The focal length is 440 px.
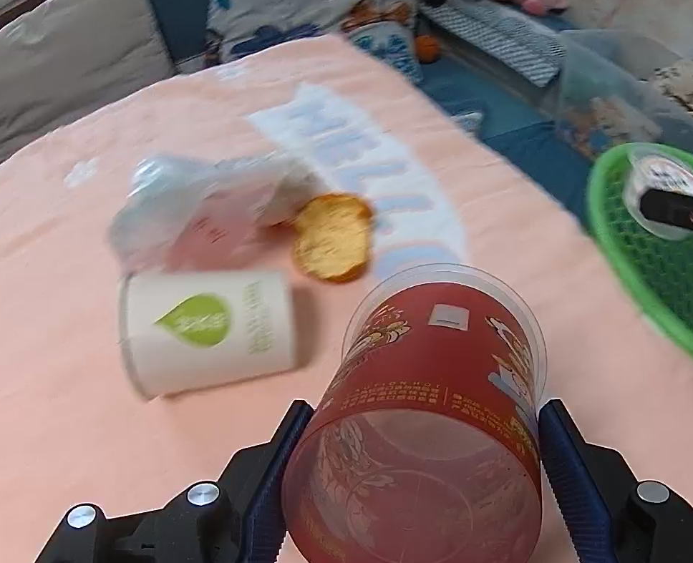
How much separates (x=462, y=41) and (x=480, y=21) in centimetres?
8.7

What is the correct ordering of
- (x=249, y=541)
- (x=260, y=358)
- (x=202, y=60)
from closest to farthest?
1. (x=249, y=541)
2. (x=260, y=358)
3. (x=202, y=60)

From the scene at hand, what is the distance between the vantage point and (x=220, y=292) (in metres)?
0.202

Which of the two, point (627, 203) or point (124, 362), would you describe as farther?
point (627, 203)

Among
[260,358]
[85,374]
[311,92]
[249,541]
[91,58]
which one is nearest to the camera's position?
[249,541]

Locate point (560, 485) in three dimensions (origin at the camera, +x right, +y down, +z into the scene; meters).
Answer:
(0.048, 0.048, 0.086)

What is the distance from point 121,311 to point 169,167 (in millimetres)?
68

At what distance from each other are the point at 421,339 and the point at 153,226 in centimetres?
14.2

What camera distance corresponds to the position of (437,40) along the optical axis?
117.5 centimetres

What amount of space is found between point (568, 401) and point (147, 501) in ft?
0.774

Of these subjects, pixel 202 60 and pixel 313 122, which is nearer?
pixel 313 122

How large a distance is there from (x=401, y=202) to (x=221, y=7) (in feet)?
3.267

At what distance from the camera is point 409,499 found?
7.8cm

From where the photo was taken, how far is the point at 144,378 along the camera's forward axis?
0.616 ft

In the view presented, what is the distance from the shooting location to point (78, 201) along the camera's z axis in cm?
35.6

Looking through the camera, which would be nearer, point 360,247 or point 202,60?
point 360,247

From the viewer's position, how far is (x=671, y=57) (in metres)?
0.714

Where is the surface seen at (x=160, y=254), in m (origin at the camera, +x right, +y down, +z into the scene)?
(-0.094, -0.014, 0.208)

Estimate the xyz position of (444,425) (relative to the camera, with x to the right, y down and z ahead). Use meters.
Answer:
(0.017, 0.026, 0.076)

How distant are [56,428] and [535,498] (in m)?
0.271

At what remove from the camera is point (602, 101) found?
709 millimetres

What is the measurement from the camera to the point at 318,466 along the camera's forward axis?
0.083 metres

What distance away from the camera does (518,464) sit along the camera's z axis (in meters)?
0.074
